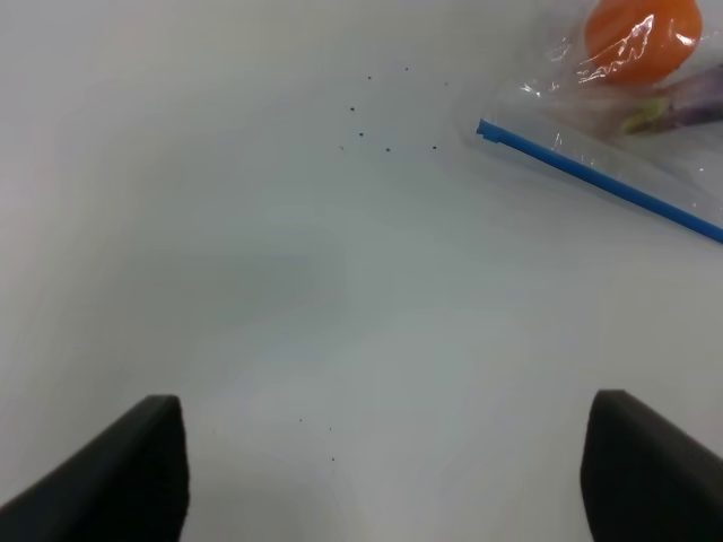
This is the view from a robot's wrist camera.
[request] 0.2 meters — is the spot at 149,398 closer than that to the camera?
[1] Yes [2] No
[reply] 2
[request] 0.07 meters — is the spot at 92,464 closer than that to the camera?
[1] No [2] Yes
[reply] 1
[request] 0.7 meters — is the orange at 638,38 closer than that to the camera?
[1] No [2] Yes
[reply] 2
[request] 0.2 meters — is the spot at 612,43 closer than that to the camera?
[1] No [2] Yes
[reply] 1
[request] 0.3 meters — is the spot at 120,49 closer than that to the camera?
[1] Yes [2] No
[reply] 2
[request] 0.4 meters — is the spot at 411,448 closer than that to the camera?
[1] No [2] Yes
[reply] 2
